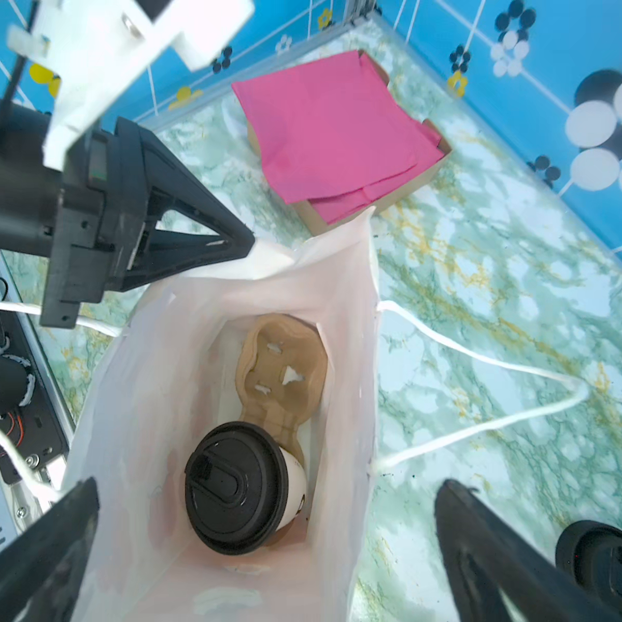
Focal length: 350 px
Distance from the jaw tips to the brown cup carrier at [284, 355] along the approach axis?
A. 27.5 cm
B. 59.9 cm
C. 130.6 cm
A
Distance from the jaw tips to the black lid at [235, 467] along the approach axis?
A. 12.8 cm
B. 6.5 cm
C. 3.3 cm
A
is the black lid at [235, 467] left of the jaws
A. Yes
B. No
A
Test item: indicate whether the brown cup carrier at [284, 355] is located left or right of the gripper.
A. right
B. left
A
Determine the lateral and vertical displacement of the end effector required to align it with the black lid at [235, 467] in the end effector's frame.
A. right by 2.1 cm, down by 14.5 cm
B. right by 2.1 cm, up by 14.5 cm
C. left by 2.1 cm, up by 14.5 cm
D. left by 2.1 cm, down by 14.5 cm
D
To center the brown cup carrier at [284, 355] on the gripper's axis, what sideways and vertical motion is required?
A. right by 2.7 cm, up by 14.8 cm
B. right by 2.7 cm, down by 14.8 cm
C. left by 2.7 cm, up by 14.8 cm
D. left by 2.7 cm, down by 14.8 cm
B
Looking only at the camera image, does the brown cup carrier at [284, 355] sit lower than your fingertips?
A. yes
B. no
B
